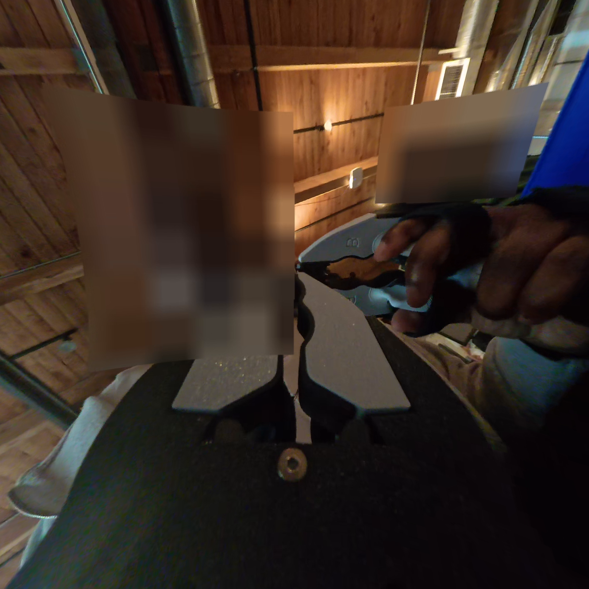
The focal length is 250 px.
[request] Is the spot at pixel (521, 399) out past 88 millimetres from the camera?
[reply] yes
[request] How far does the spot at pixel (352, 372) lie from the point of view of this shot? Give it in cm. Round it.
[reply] approximately 7 centimetres
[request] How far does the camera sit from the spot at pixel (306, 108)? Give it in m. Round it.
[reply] approximately 2.91 metres
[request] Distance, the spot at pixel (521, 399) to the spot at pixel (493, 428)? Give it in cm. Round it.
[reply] approximately 4 centimetres
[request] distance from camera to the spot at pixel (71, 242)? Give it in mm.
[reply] approximately 2123 millimetres
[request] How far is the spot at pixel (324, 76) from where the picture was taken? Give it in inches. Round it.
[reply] approximately 113 inches
